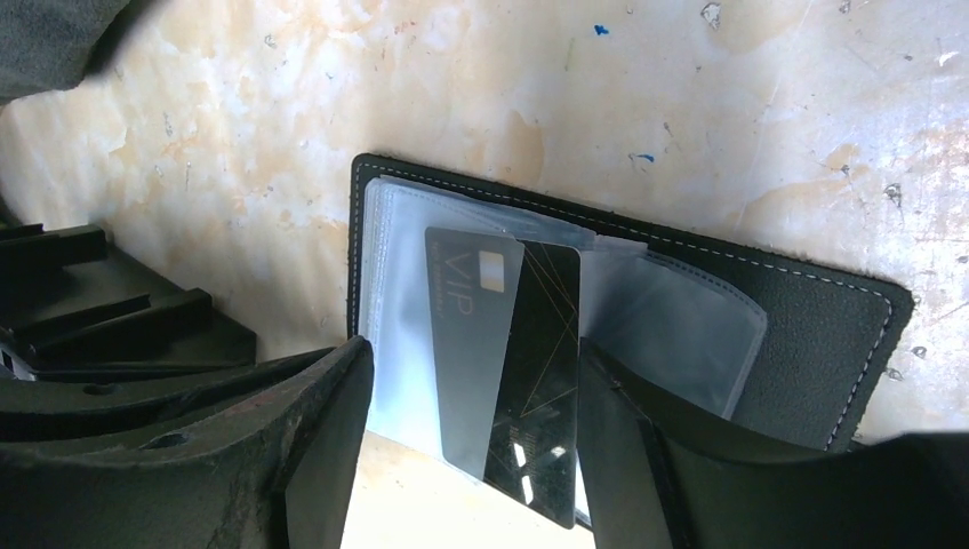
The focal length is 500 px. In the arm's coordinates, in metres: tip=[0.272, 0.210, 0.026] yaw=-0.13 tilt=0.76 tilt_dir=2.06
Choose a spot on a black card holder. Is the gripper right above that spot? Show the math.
Black card holder: pixel (839, 313)
Going straight down, the gripper lands at: (475, 343)
Error right in the image ~ 0.091 m
Error up in the image ~ 0.021 m
Image right, in the arm's axes = (cos(yaw), sin(yaw)) = (cos(-0.13), sin(-0.13)) = (0.992, -0.130)
Image up, in the arm's axes = (-sin(yaw), cos(yaw)) = (0.130, 0.992)
Move = error right * image right + error up * image up = 0.091 * (0.992, -0.130) + 0.021 * (0.130, 0.992) = (0.093, 0.009) m
New position = tip + move = (0.272, 0.210) + (0.093, 0.009) = (0.365, 0.219) m
Length of the move = sqrt(0.093**2 + 0.009**2) = 0.093 m
Lined up (within 0.02 m)? 0.093 >= 0.02, so no
